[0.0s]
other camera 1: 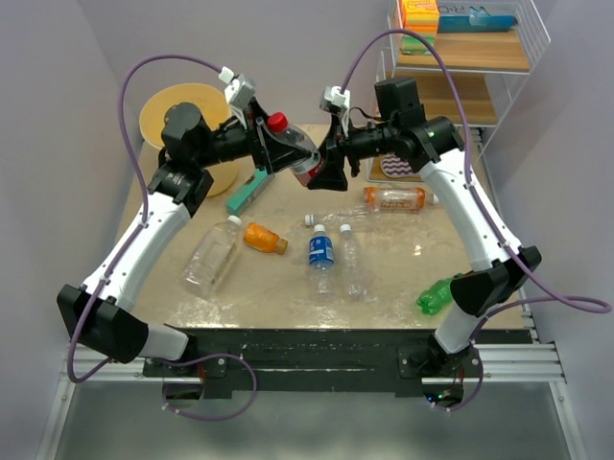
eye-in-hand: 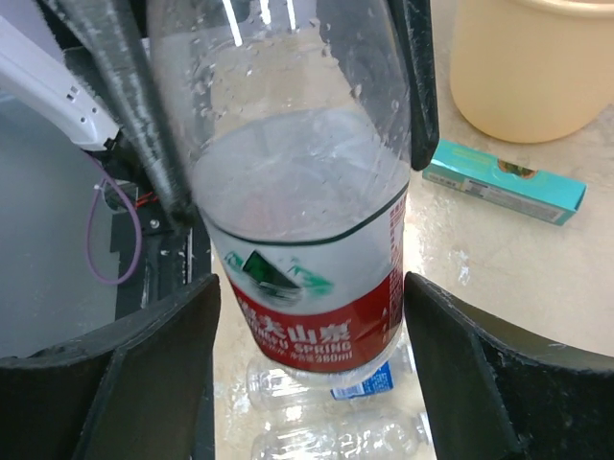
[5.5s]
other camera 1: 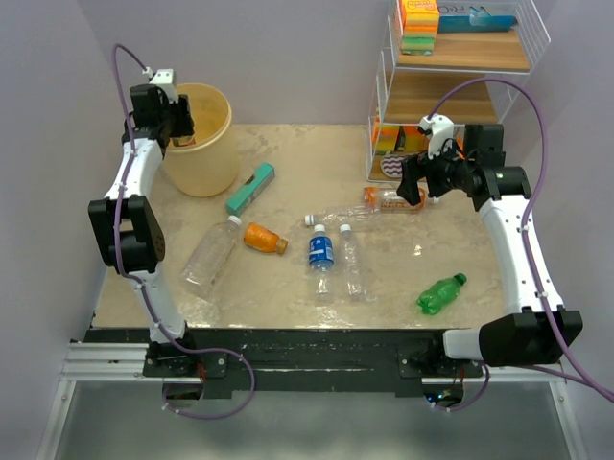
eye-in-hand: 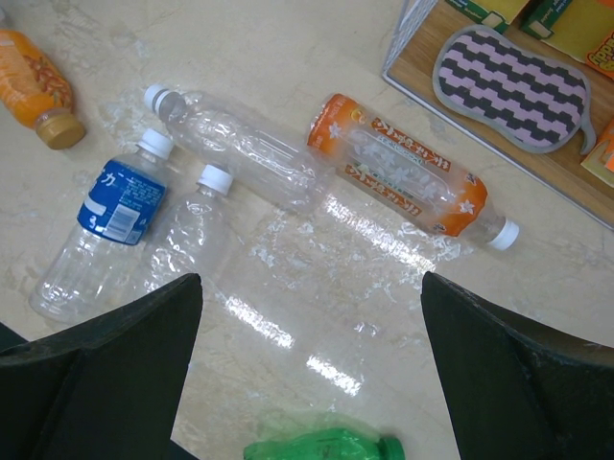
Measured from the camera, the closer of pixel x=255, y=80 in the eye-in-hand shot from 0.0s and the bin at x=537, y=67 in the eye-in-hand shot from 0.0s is pixel x=255, y=80 in the eye-in-hand shot from 0.0s.
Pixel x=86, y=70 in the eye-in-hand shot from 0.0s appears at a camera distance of 4.0 in.
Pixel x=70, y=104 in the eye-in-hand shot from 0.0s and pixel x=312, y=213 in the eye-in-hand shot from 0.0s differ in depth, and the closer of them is pixel x=312, y=213 in the eye-in-hand shot from 0.0s.
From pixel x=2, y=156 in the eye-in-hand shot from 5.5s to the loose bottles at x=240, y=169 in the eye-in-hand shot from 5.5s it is 11.5 in.
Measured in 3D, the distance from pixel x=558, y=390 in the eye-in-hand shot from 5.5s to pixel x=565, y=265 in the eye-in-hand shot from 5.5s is 15.7 in.
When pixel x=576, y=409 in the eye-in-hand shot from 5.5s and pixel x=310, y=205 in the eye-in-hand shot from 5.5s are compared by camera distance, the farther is pixel x=310, y=205 in the eye-in-hand shot from 5.5s.
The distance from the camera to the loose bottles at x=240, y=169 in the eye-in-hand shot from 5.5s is 14.2 in.
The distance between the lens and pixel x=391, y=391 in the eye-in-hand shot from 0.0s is 17.8 in.
